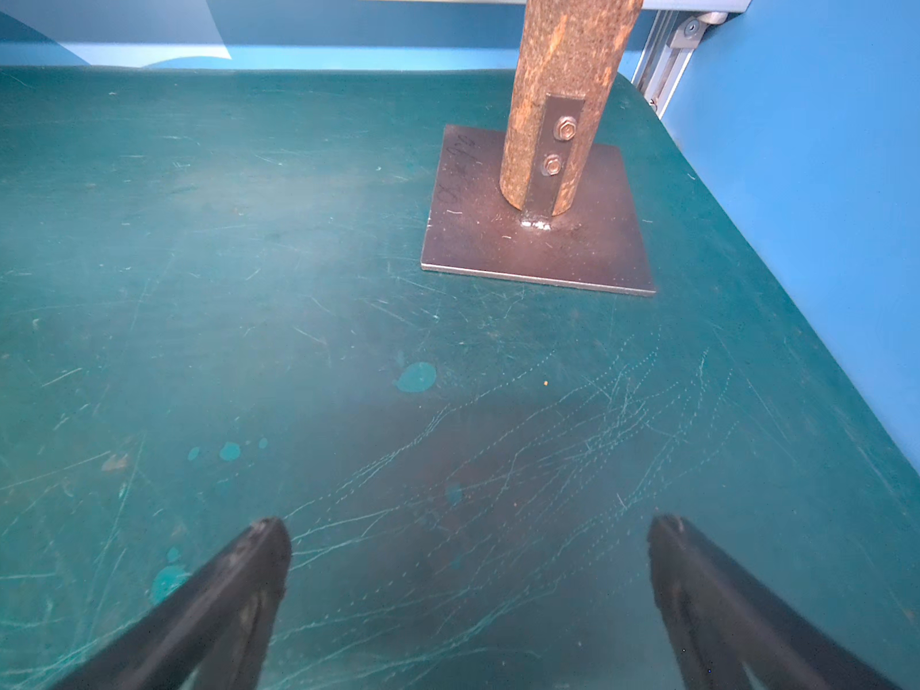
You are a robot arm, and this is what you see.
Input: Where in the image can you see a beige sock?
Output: This photo doesn't show any beige sock.
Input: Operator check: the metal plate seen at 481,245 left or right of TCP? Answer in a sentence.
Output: The lateral correction needed for the metal plate seen at 481,245 is to the right.
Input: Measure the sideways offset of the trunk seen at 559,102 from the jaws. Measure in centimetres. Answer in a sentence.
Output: Measured sideways from the fingers, the position of the trunk seen at 559,102 is 4.9 centimeters right.
